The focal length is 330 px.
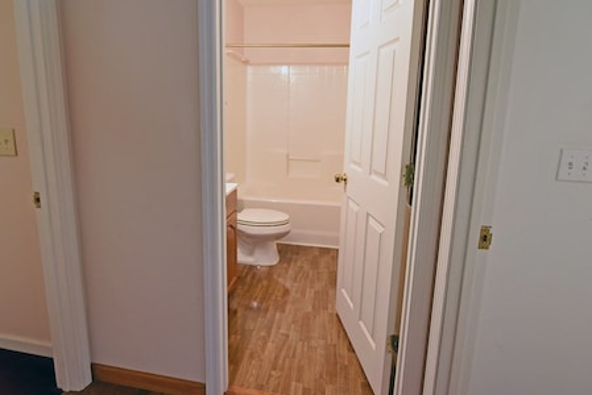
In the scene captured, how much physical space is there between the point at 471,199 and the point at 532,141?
1.08 feet

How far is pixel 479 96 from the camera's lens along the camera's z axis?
1.01 metres

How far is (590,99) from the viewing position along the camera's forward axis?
1128 mm

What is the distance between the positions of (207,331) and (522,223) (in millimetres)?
1266

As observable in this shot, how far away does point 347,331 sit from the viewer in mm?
2001

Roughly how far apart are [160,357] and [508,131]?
65.3 inches

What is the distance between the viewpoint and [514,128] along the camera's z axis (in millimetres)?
1162

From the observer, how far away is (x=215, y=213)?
1.29 meters

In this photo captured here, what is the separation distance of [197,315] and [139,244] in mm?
386

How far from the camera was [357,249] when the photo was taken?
1.80 meters

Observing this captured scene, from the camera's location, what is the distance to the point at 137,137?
125 cm

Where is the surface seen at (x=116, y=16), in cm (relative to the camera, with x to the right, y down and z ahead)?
(-68, -68, 115)

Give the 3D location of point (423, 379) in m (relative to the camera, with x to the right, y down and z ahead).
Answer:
(0.47, 0.67, 1.36)

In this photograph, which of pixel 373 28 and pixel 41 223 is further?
pixel 373 28

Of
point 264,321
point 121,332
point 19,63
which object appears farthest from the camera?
point 264,321

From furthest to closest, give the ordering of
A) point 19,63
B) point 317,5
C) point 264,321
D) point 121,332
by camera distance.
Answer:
1. point 317,5
2. point 264,321
3. point 121,332
4. point 19,63

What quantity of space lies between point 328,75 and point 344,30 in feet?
1.56

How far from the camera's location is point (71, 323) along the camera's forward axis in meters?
1.43

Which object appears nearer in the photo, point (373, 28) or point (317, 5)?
point (373, 28)

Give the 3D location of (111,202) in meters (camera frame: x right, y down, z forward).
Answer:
(-0.77, 0.01, 1.34)

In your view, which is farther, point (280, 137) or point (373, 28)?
point (280, 137)

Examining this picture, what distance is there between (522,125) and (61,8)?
172cm

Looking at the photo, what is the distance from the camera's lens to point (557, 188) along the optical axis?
3.96 ft
